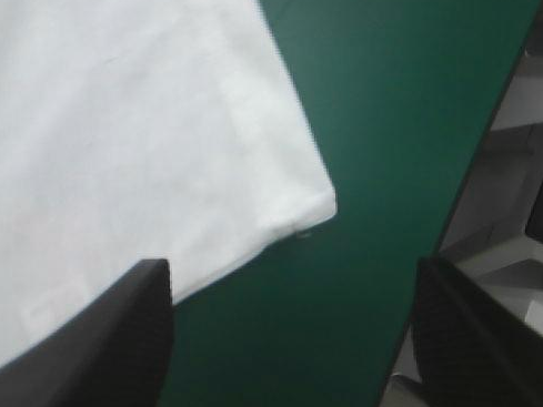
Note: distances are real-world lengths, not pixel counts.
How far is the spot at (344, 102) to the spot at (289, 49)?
Approximately 2.8 cm.
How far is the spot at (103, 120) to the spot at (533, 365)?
Approximately 15.0 cm.
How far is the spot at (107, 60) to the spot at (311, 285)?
Approximately 10.5 cm.
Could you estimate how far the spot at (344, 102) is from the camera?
It's roughly 19.8 cm from the lens.
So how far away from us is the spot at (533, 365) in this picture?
Around 7.8 cm.
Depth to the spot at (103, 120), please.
18.5 cm.
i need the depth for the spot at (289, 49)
Around 19.3 cm.
